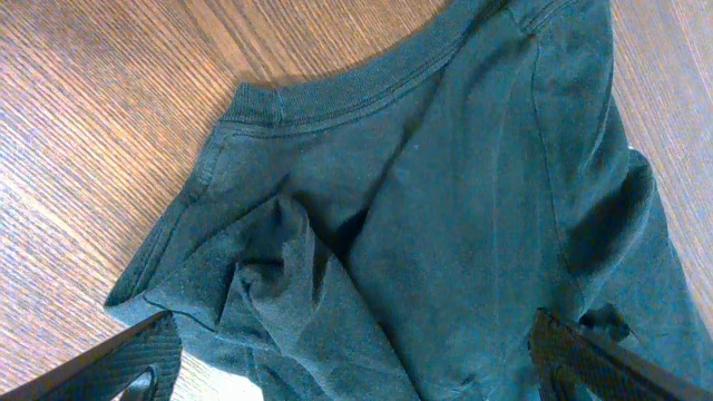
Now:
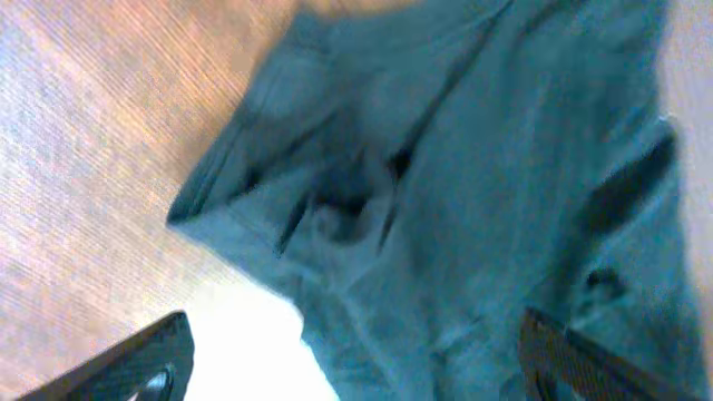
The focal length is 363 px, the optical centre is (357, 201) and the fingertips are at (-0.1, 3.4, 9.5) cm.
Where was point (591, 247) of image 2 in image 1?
[580, 289]
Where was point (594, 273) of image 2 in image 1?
[589, 314]
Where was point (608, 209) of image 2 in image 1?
[592, 246]
